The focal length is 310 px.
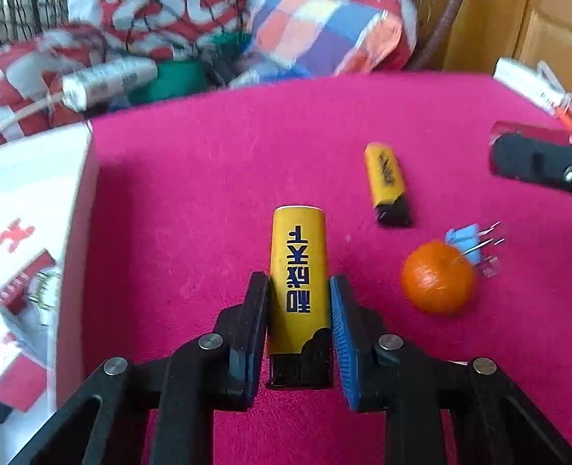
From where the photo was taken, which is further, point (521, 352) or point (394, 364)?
point (521, 352)

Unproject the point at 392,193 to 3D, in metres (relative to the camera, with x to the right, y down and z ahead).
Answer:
(0.071, -0.025, 0.200)

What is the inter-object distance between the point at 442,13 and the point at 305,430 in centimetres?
57.3

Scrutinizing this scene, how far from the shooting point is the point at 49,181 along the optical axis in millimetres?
211

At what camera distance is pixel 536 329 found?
0.143 meters

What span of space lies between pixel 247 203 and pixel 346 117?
0.149 meters

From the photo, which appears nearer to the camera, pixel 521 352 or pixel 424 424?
pixel 424 424

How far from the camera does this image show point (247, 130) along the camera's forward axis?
0.875 feet

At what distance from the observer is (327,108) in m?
0.298

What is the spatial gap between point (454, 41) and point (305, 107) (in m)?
0.516

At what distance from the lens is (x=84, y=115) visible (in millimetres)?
307

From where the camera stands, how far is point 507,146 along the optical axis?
0.108m

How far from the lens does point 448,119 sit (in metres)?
0.301

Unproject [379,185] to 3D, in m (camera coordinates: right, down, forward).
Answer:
(0.064, -0.032, 0.206)

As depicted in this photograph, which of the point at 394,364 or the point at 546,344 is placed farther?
the point at 546,344

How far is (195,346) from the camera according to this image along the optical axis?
0.082m

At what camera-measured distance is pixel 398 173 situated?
21.7 centimetres

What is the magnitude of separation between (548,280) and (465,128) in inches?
7.76

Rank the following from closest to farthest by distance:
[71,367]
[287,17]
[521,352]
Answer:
[71,367]
[521,352]
[287,17]

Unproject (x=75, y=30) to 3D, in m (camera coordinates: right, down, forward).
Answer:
(-0.416, -0.378, 0.412)

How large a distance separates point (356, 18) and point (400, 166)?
0.844 ft

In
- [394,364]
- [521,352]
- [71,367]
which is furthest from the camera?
[521,352]
